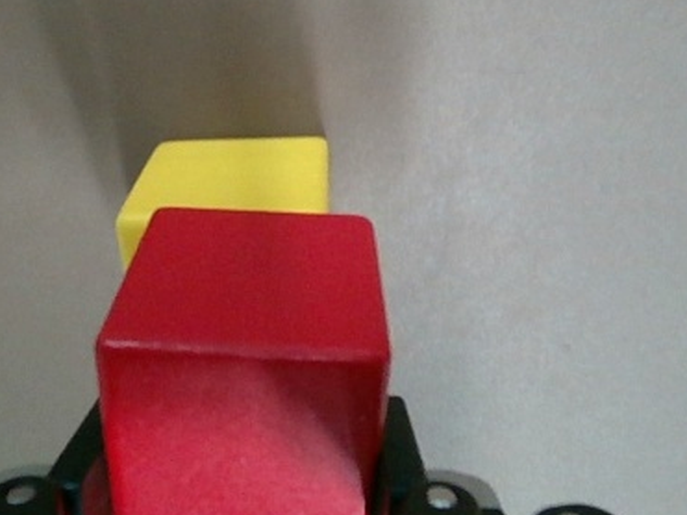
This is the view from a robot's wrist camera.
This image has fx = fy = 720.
What's the camera depth reading for the yellow cube seen at 226,193? In centimetres, please. No need to be exact. Tell me briefly.

It's roughly 18cm from the lens.

What's the camera depth reading for the red cube seen at 241,380? In centimetres, please. No need to be exact. Tell me briefly.

It's roughly 12cm from the lens.

What's the camera depth reading for the spot at pixel 545,349? In centimetres, please. No need to be exact. Tell me briefly.

It's roughly 24cm from the lens.

What's the camera depth reading for the spot at pixel 297,445? In centimetres, please. No need to be exact. Tell me briefly.

It's roughly 13cm from the lens.

What's the camera depth reading for the spot at pixel 432,462? In centimetres, please. No need to be exact. Tell me briefly.

It's roughly 26cm from the lens.

What's the camera depth reading for the spot at pixel 478,154? In centimetres, please. No need to be exact. Tell me briefly.

It's roughly 21cm from the lens.

camera to the spot at pixel 304,34 distance pls
In centimetres, please. No need to be exact. Tell me briefly.

19cm or so.

Find the distance between the yellow cube seen at 226,193 and the red cube seen at 241,380. In centimetres, please. No need to be exact. Tell me briefly.

7cm or so.

